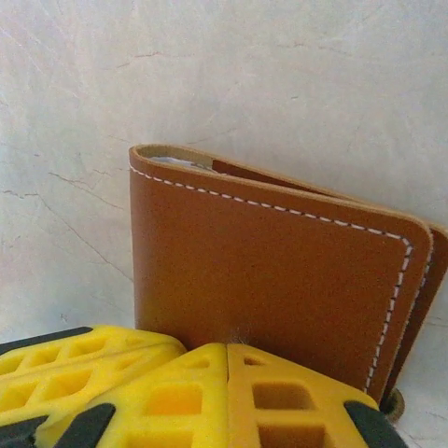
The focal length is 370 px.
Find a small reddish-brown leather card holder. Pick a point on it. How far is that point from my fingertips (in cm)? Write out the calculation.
Where the fingertips would meet: at (229, 363), depth: about 9.3 cm
Small reddish-brown leather card holder: at (319, 277), depth: about 7.5 cm
Ahead = object depth - fingertip depth = 7.5 - 9.3 = -1.8 cm
Right of the fingertips: about 1.8 cm
Down from the fingertips: about -2.4 cm
Straight-line distance = sqrt(ahead^2 + right^2 + down^2) = sqrt((-1.8)^2 + 1.8^2 + (-2.4)^2) = 3.5 cm
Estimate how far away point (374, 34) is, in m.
0.069
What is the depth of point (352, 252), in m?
0.069
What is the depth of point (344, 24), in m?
0.072
